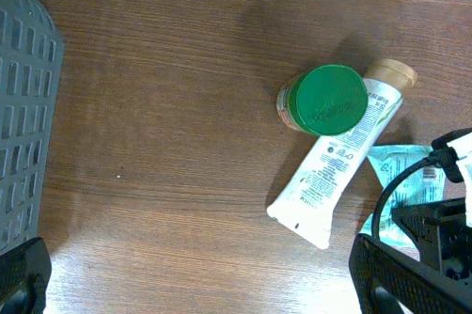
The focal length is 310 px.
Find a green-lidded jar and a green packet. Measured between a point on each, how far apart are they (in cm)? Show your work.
Green-lidded jar: pixel (323, 97), depth ~ 27.6 cm
Green packet: pixel (392, 158), depth ~ 34.1 cm
Difference in the image plane ~ 11.9 cm
Depth difference = 34.1 - 27.6 = 6.5 cm
Straight-line distance = sqrt(difference in the image plane**2 + depth difference**2) = sqrt(11.9**2 + 6.5**2) = 13.6 cm
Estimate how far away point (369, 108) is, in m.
0.311
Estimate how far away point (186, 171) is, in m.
0.371
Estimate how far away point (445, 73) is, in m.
0.353
